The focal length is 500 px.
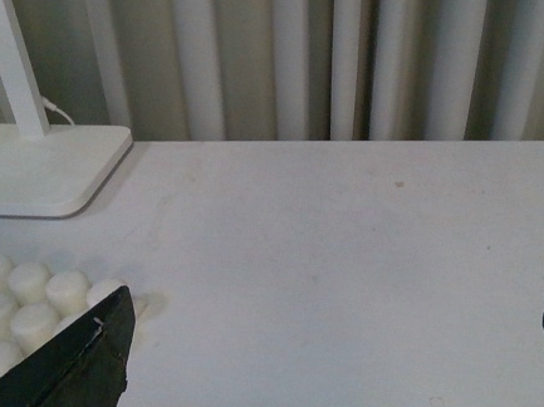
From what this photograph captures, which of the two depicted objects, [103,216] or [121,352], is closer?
[121,352]

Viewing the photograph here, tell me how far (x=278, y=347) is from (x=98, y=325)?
24.3cm

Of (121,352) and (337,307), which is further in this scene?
(337,307)

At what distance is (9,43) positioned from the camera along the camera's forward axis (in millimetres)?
490

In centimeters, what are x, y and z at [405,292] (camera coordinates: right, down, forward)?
(9.4, 6.2, 35.1)

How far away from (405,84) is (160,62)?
27.9cm

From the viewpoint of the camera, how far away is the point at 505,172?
0.48 metres

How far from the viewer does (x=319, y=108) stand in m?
0.58

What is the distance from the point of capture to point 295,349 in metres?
0.31

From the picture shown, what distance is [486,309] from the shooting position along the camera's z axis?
332mm

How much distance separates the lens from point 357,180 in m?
0.48

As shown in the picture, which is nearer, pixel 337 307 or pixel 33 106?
pixel 337 307

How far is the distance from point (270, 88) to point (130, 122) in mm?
173

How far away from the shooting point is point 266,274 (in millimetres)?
373

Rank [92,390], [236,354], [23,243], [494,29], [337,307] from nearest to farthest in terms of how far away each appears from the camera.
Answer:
[92,390] < [236,354] < [337,307] < [23,243] < [494,29]

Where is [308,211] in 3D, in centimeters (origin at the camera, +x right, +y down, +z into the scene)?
(3.2, 0.7, 44.0)

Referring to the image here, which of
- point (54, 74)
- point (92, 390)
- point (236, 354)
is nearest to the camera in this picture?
point (92, 390)

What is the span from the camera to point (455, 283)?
35.6 centimetres

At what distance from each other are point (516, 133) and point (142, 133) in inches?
17.42

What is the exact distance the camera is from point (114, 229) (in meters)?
0.43

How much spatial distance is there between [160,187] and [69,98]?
8.47 inches

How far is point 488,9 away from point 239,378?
43.6 cm

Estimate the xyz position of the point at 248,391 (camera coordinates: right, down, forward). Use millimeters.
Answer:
(-13, 107, 290)
